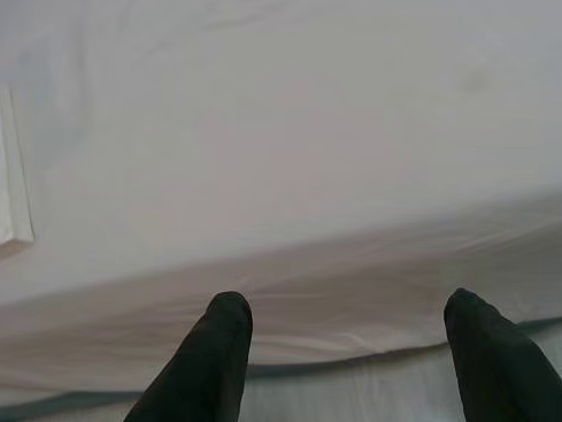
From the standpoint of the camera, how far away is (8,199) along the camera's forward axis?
0.404m

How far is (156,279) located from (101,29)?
27.8 cm

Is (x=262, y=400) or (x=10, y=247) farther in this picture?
(x=262, y=400)

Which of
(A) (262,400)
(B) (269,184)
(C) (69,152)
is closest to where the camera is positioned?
(B) (269,184)

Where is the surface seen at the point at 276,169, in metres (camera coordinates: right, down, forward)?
(-0.003, -0.031, 0.357)

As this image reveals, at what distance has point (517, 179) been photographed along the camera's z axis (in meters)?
0.305

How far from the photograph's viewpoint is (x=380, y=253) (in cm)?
33.7

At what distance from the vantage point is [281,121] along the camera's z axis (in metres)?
0.376

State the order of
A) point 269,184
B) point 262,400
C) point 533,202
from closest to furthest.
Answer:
point 533,202 → point 269,184 → point 262,400

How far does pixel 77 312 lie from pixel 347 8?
1.114ft

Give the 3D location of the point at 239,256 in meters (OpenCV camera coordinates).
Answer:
(-0.029, 0.034, 0.345)

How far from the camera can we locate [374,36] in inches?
15.57

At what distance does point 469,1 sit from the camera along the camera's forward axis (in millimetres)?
391

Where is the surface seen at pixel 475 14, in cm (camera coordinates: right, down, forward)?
(15.9, -16.1, 38.3)

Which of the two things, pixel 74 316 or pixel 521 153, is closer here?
pixel 521 153

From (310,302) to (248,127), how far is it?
151mm

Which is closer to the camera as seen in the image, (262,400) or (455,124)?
(455,124)

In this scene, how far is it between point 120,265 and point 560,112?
33.9cm

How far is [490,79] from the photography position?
1.141 ft

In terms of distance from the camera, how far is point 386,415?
2.130 feet

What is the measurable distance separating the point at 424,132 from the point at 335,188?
7.6 centimetres

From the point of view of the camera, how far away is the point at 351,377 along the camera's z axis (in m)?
0.694

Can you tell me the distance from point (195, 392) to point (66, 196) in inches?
14.65
